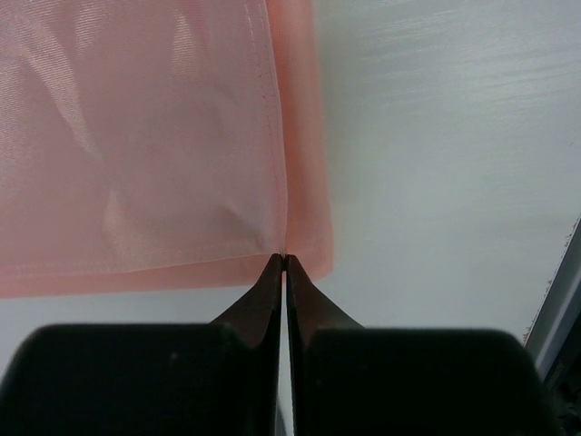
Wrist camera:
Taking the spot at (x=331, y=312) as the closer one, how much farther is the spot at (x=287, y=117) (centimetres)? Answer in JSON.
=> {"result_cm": 3.1}
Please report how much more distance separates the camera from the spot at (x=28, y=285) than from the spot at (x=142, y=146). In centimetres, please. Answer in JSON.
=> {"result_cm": 4.7}
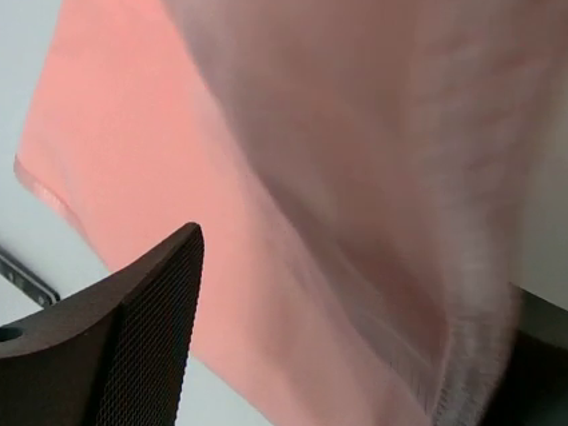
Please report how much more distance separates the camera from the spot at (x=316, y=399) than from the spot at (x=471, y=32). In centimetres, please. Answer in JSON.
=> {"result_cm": 6.3}
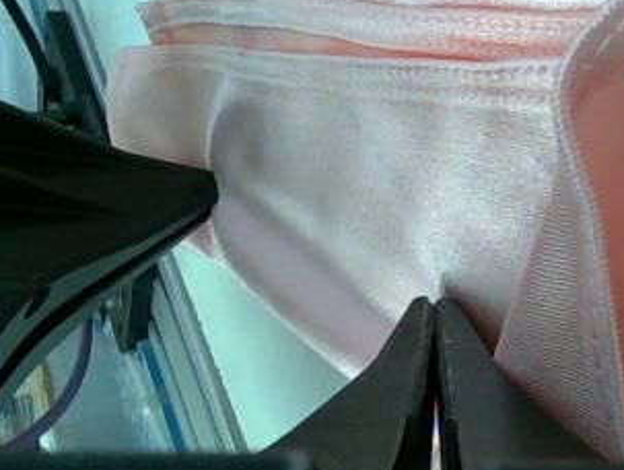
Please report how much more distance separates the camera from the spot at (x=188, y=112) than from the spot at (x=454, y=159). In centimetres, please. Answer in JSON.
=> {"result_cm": 11.0}
